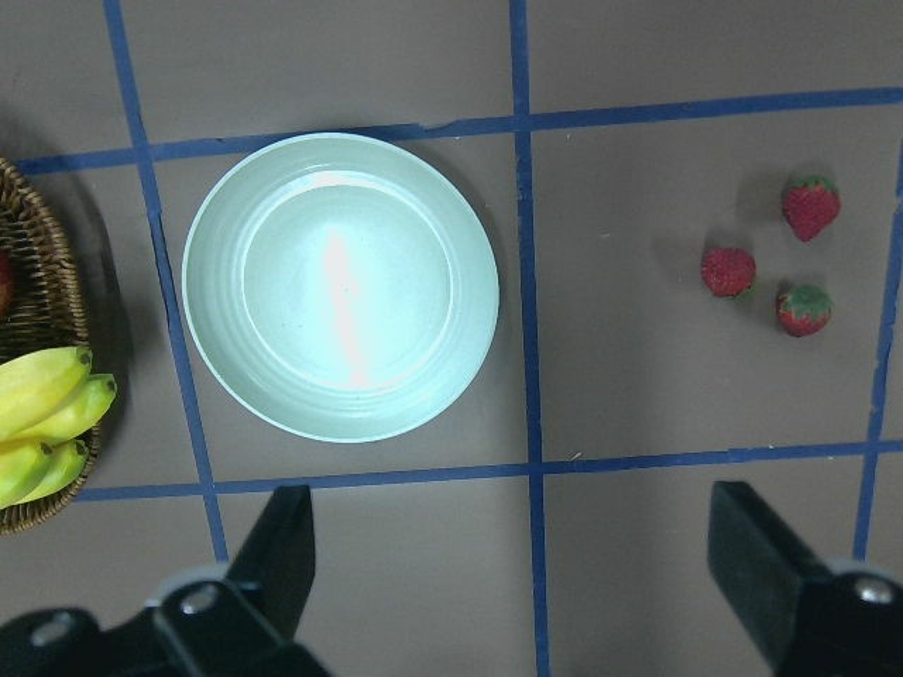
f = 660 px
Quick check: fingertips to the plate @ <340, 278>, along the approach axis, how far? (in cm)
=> 27.4 cm
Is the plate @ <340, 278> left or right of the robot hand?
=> Left
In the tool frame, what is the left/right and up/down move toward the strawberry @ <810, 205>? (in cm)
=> 18.9 cm to the right / 6.7 cm up
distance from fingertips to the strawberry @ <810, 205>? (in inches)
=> 12.8 in
